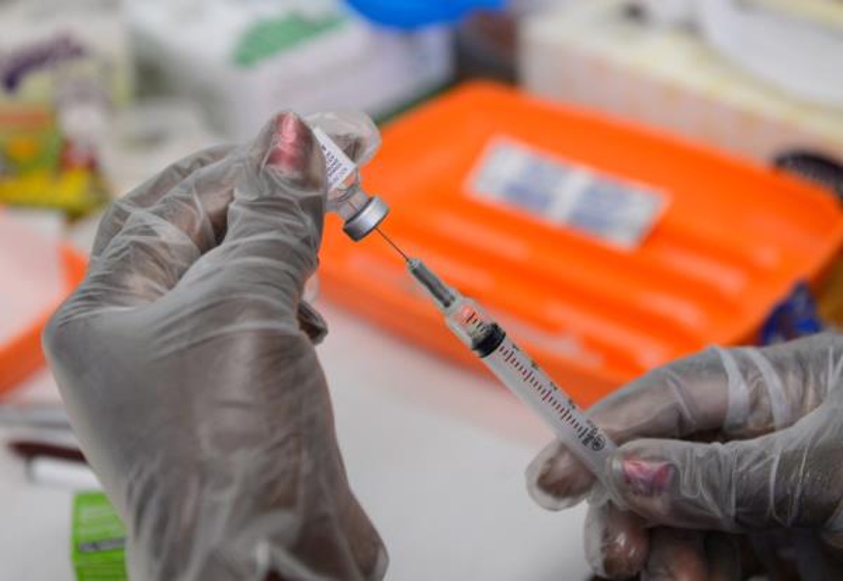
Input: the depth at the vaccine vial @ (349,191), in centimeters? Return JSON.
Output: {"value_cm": 42.9}
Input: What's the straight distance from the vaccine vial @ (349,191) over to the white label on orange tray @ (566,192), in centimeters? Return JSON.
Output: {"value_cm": 26.5}
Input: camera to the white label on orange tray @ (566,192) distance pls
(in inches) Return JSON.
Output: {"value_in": 26.8}
